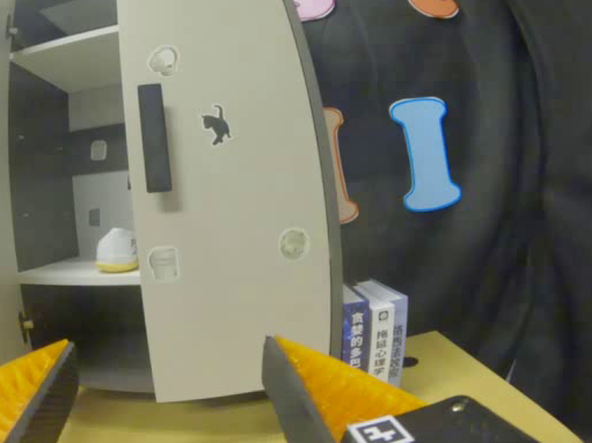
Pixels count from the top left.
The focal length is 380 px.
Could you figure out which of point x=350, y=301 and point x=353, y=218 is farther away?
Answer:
Point x=353, y=218
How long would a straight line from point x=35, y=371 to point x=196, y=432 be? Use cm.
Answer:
55.3 cm
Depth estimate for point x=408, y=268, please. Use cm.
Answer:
92.0 cm
